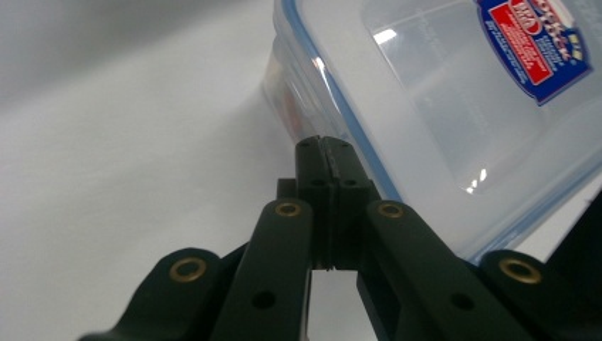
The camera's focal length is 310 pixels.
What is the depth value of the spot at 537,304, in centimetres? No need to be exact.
5 cm
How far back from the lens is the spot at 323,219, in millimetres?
87 mm
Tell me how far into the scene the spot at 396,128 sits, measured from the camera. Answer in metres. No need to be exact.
0.18 m
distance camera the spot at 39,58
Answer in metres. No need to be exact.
0.14 m
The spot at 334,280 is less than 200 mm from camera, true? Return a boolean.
true
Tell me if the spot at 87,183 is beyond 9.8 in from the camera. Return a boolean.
false
